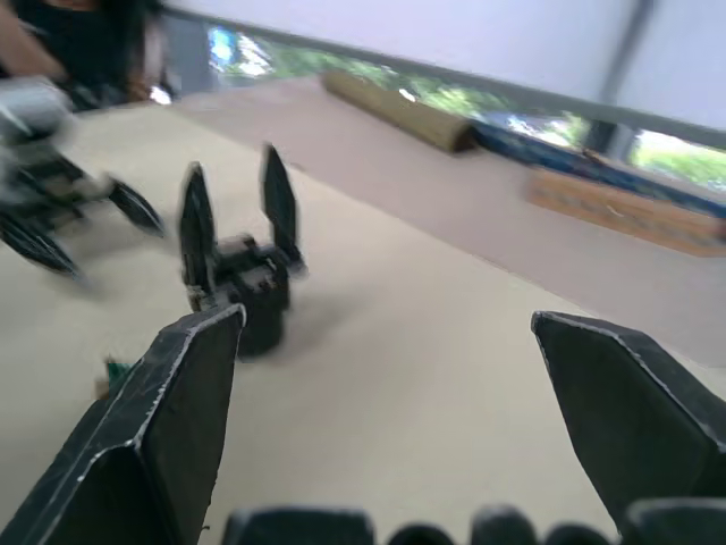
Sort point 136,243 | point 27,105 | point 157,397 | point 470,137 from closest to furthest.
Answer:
point 157,397 → point 27,105 → point 136,243 → point 470,137

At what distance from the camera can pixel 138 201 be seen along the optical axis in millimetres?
392

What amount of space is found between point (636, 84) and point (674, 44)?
63mm

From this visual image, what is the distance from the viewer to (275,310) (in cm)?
29.3

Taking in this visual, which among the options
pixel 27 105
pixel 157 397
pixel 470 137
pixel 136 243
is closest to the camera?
pixel 157 397

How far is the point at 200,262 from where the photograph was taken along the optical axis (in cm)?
26.7

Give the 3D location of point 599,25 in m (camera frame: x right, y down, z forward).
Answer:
(0.359, -0.373, 0.661)

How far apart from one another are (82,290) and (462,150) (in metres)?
0.485

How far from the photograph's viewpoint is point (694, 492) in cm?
6.0

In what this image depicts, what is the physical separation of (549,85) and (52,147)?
28.06 inches

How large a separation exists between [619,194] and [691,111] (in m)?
0.306

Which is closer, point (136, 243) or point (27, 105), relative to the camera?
point (27, 105)

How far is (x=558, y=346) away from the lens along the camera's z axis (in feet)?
0.312

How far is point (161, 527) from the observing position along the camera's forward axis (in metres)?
0.062

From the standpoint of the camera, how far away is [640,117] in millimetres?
668

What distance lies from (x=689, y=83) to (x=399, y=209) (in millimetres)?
486

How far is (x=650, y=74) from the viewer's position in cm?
64.0

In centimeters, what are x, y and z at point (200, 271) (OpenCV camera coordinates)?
(-9.9, 0.1, 26.9)

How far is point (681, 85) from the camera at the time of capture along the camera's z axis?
2.035 ft

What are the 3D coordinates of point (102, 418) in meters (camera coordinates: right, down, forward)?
(-0.036, 0.020, 0.061)

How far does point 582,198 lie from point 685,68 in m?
0.332

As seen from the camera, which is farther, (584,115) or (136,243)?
(584,115)
